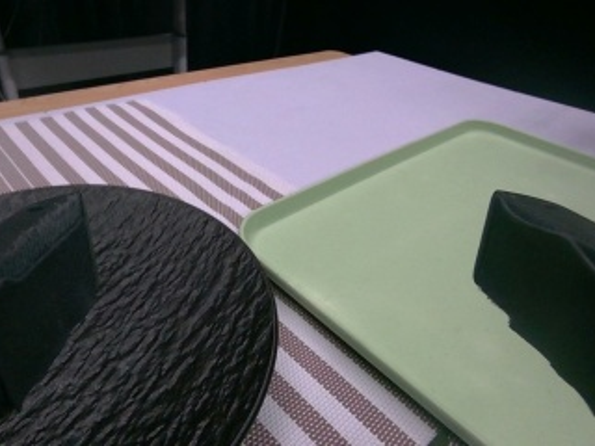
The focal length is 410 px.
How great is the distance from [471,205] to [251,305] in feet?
0.739

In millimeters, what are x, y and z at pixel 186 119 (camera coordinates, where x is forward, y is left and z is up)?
(409, 115, 107)

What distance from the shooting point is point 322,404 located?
0.596 ft

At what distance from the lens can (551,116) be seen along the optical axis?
1.963 ft

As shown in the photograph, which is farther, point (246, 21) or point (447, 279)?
point (246, 21)

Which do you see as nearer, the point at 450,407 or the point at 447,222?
the point at 450,407

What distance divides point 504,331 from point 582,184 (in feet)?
0.836

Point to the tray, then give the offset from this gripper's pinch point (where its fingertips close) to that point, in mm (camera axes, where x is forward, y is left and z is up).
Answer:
[383, 251], offset (165, -62, -24)

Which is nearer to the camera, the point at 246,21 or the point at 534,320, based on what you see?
the point at 534,320

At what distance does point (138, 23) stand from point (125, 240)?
1.483 meters

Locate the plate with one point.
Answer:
(171,298)

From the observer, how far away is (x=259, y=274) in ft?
0.692

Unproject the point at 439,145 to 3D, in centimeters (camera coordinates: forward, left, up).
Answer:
(43.4, -14.6, 8.0)

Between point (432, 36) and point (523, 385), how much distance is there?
2.616 feet

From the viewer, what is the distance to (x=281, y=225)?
277mm

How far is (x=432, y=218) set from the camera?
12.45 inches

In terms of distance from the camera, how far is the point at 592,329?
0.070 metres

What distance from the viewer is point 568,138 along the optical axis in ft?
1.722

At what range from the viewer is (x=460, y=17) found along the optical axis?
0.789 metres
